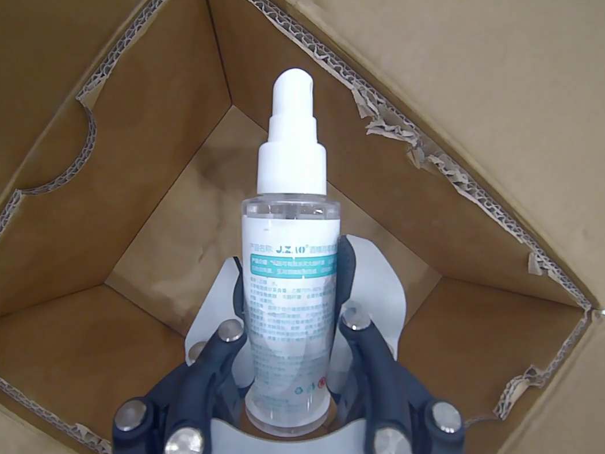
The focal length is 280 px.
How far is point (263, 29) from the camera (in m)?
0.138
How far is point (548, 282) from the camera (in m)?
0.172
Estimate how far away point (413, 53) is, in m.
0.129
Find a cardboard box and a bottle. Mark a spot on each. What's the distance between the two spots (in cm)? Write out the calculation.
Cardboard box: at (497, 121), depth ≈ 13.5 cm
Bottle: at (290, 224), depth ≈ 9.5 cm
Gap across the image ≈ 11.7 cm
Depth gap = 13.5 - 9.5 = 4.0 cm
Total distance = sqrt(gap across the image^2 + depth gap^2) = sqrt(11.7^2 + 4.0^2) = 12.4 cm
